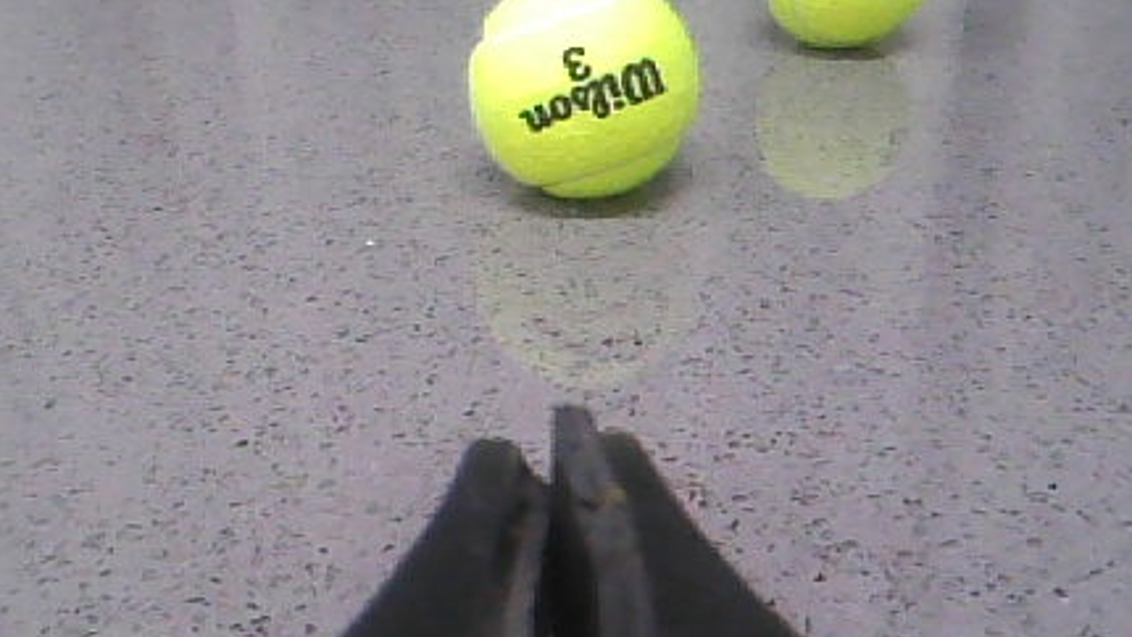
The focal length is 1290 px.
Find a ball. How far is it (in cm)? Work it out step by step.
Location: (585, 64)
Edges: (469, 81), (698, 81)
Size in the image = 698 - 469 = 229 px
Actual size: about 6.6 cm
Distance from the camera = focal length * actual size / size in the image = 1290 * 6.6 / 229 = 37.2 cm
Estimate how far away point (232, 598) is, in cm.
23.1
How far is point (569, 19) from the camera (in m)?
0.361
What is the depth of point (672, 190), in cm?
39.6
